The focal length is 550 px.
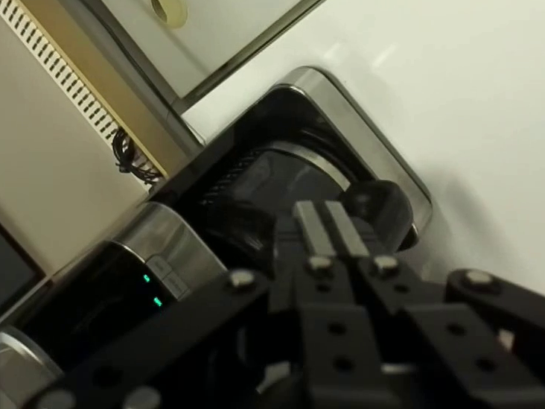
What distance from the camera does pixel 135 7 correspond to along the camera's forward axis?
0.672 metres

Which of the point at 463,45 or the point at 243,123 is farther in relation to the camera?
the point at 243,123

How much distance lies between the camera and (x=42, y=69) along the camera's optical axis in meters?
0.753

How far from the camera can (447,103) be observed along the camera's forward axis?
45.0 centimetres

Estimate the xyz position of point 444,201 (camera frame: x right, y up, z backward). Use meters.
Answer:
(0.154, 0.003, -0.509)

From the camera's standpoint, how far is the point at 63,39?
0.719 m

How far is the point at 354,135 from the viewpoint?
0.489 m

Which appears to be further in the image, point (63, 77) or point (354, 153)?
point (63, 77)

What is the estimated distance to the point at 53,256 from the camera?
701 millimetres

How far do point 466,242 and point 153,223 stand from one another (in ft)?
0.990

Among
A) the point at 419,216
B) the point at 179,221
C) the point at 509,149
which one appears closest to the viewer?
the point at 179,221

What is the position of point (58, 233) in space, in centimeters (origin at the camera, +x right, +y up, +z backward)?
(-28.8, -3.9, -71.2)

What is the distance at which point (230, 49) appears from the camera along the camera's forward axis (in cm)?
62.9

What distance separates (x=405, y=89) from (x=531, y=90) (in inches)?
3.73

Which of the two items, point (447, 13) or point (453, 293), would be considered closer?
point (453, 293)

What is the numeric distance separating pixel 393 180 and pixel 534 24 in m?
0.166

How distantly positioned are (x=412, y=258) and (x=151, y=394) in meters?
0.514

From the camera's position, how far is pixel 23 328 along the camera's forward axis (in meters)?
0.313

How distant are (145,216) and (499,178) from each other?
11.34 inches

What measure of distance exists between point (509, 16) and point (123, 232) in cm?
30.1

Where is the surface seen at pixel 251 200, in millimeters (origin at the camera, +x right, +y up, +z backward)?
(-18, 3, -457)

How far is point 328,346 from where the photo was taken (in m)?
0.095

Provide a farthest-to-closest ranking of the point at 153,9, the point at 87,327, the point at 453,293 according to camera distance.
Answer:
the point at 153,9 > the point at 87,327 > the point at 453,293
